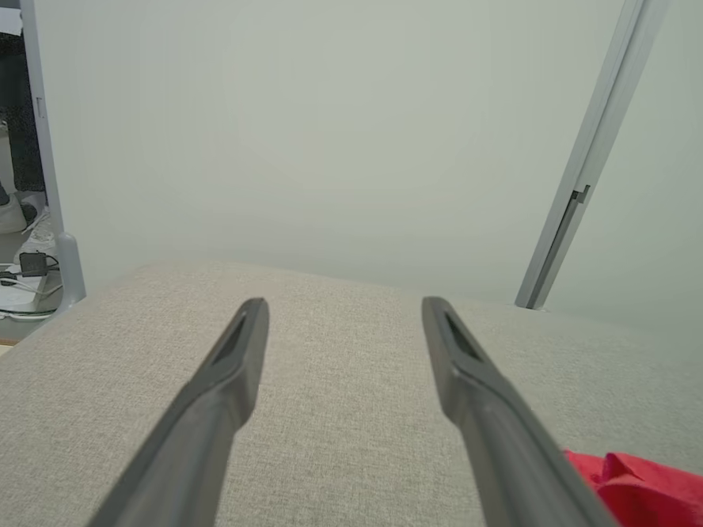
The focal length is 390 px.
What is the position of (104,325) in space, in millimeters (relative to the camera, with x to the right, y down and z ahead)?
(-226, 57, 348)

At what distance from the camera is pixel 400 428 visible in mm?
269

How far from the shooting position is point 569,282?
0.77 m

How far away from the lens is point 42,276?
3.575 ft

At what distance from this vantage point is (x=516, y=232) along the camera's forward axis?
737 millimetres

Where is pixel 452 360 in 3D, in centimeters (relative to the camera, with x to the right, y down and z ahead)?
(2.1, 2.0, 7.9)

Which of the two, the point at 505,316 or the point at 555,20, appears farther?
the point at 555,20

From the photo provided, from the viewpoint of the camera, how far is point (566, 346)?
1.331 ft

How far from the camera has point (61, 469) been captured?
21.0 centimetres

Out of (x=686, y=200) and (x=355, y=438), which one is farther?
(x=686, y=200)

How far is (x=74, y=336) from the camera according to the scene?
1.077 ft

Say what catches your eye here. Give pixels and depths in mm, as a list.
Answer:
- garment [647, 494]: 182 mm

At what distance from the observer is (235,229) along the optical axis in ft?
2.50

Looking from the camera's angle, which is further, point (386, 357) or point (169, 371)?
point (386, 357)

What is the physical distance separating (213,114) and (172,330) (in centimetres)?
47.5

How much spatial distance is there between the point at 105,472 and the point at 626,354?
1.603ft

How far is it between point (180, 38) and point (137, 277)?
440 millimetres

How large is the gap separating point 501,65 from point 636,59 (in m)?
0.23
